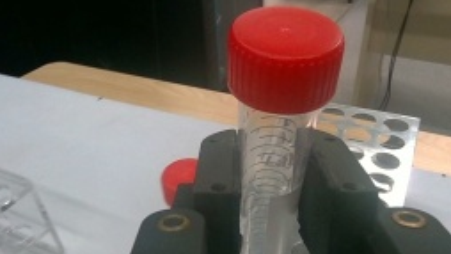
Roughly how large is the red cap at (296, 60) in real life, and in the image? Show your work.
Actual size ≈ 1.7 cm
Opposite edges: (229, 60), (340, 60)
Size in the image = 340 − 229 = 111 px
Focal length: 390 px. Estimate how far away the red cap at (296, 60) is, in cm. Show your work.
Depth = focal length × actual size ÷ size in the image = 390 × 1.7 ÷ 111 = 6.0 cm
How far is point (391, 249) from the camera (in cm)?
6.5
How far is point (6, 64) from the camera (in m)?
1.01
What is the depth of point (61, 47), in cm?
116.7
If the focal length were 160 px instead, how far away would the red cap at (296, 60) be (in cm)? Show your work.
Depth = focal length × actual size ÷ size in the image = 160 × 1.7 ÷ 111 = 2.5 cm
